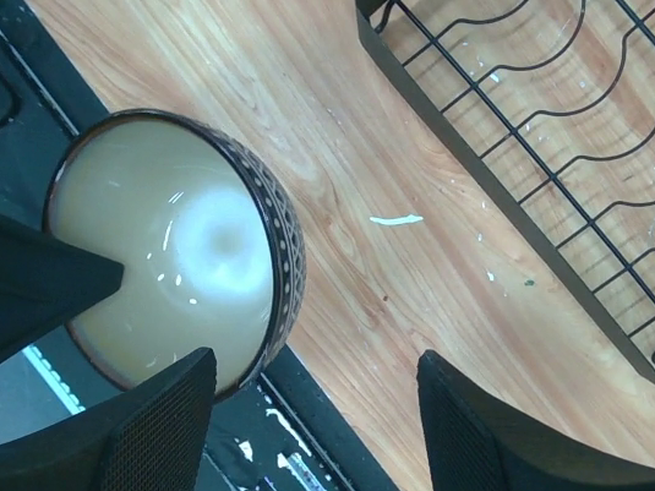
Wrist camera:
For the fingers to line up with the black patterned bowl seen at (169, 201), the hand should shift 6.6 centimeters to the left.
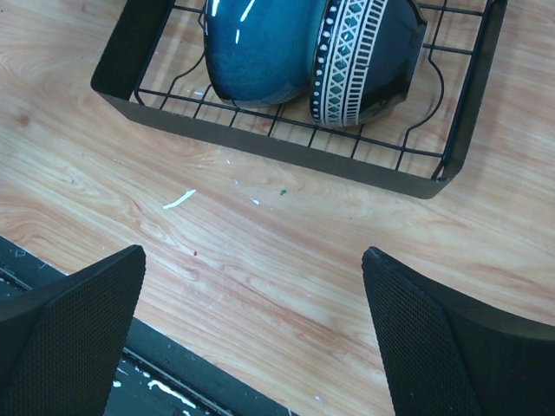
For the fingers to line up with the patterned bowl seen at (374, 29), the hand should shift 6.9 centimeters to the right.
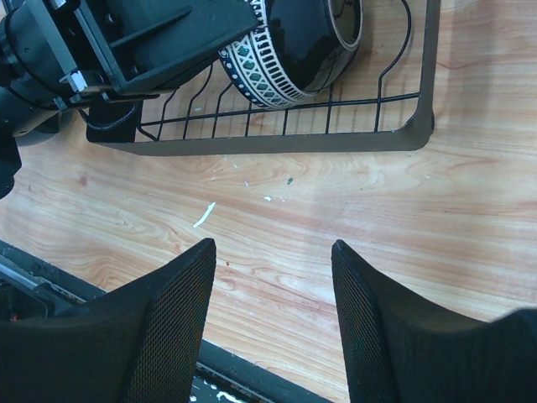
For the fingers to line up with the black patterned bowl seen at (289, 59), the hand should shift 0.7 centimeters to the right.
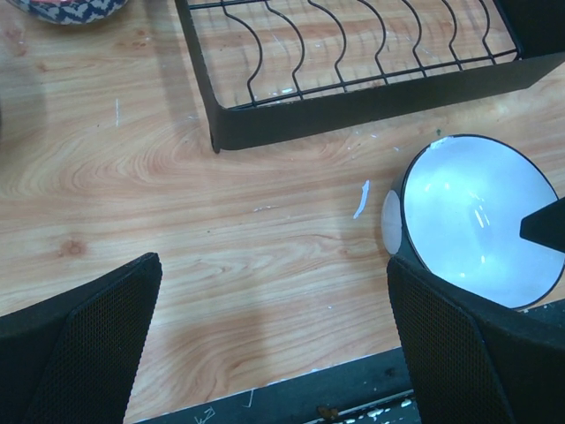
For the fingers to line up with the white bowl seen at (473, 185), the hand should shift 13.7 centimeters to the right.
